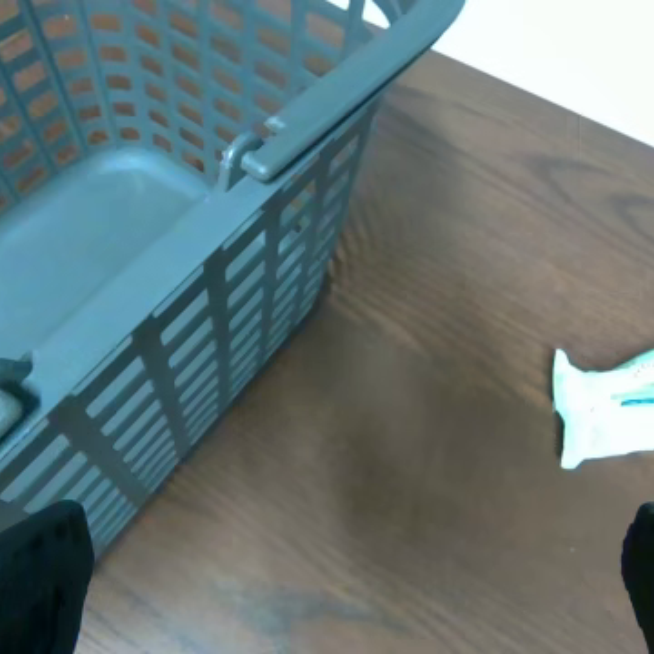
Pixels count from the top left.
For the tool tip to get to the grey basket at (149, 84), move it 153 millimeters left, 43 millimeters up and 405 millimeters forward.
